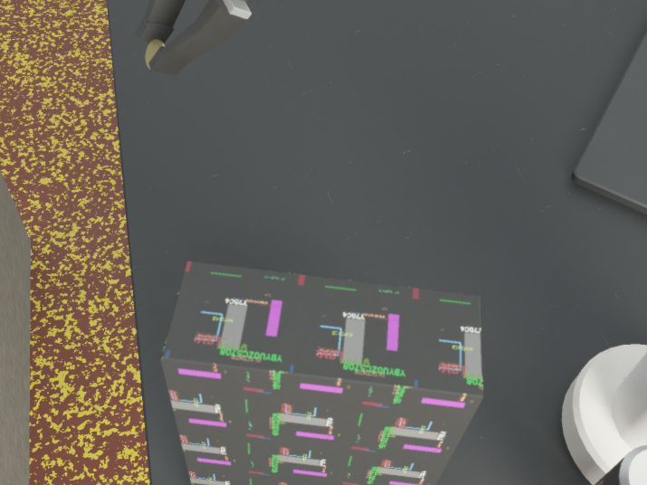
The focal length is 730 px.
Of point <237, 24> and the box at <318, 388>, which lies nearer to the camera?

the box at <318, 388>

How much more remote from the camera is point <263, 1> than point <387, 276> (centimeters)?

23.8 centimeters

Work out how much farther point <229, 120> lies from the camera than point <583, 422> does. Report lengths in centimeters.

22.2 centimeters

